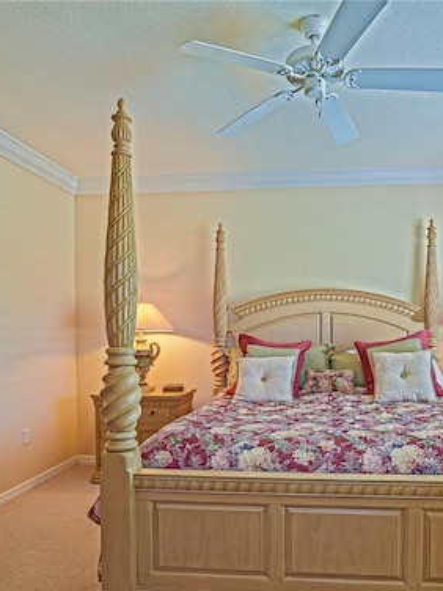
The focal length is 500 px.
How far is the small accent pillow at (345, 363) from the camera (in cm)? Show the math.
Opposite edges: (355, 349), (355, 384)
True size ≈ 28.4 cm
Size in the image = 384 − 349 = 35 px
Depth = focal length × true size ÷ size in the image = 500 × 28.4 ÷ 35 = 405.7 cm
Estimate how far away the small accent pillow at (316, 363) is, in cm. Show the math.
Opposite edges: (312, 344), (303, 382)
True size ≈ 31.7 cm
Size in the image = √((312 − 303)² + (382 − 344)²) = 39 px
Depth = focal length × true size ÷ size in the image = 500 × 31.7 ÷ 39 = 406.4 cm
